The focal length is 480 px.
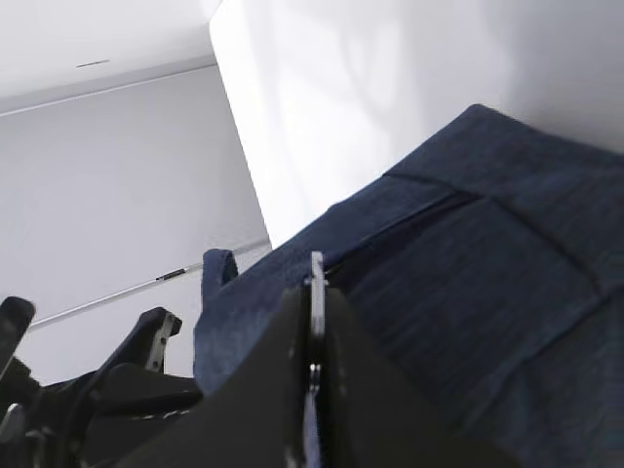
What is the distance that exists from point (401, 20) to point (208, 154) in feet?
2.782

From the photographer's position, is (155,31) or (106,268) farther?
(106,268)

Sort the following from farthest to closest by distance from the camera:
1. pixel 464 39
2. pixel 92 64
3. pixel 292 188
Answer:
pixel 92 64
pixel 292 188
pixel 464 39

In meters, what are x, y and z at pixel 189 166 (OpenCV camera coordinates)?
(-0.290, -0.116, 1.113)

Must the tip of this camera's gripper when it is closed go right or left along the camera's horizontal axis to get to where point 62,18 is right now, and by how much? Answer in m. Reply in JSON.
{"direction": "left", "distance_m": 0.335}

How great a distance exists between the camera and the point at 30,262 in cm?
104.6

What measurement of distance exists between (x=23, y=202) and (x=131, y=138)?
0.857ft

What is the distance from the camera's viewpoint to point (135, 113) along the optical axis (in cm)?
108.3

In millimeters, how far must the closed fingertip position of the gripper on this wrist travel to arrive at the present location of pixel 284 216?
608

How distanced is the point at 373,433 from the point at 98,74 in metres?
1.065

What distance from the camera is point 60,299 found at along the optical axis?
41.92 inches

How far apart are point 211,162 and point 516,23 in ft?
3.090

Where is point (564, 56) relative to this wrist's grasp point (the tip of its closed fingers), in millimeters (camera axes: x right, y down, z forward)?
(120, -101, 108)

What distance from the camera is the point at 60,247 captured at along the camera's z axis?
1.061 metres

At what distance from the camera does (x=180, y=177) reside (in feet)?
3.641

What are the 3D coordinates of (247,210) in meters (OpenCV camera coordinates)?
(-0.161, -0.014, 1.146)

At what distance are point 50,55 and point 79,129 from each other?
0.964 feet

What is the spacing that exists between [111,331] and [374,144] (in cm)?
90.6

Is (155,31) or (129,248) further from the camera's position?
(129,248)

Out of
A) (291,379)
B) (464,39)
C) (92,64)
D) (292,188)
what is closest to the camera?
(291,379)

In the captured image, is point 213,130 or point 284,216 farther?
point 213,130

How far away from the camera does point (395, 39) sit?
342mm

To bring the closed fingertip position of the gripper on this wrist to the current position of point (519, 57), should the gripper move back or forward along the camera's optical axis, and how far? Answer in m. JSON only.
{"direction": "forward", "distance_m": 0.131}

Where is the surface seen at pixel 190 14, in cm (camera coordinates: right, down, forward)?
(-18.7, -30.5, 72.7)

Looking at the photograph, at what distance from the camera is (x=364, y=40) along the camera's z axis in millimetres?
379

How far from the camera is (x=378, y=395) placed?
72 mm

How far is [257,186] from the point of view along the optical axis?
0.809 m
